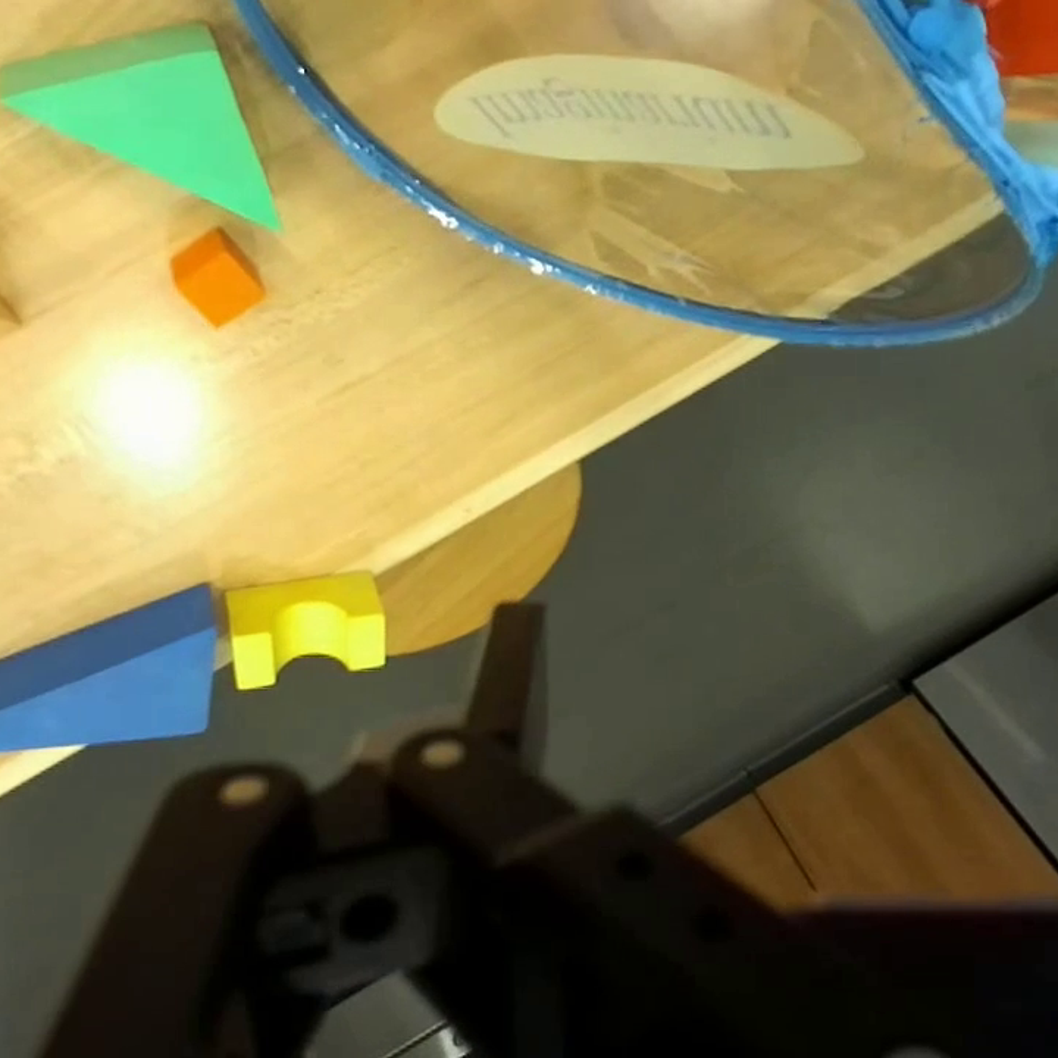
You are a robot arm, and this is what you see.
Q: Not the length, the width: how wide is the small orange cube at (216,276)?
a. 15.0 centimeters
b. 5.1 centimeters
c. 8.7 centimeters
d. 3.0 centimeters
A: d
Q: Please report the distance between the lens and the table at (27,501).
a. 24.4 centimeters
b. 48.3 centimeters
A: b
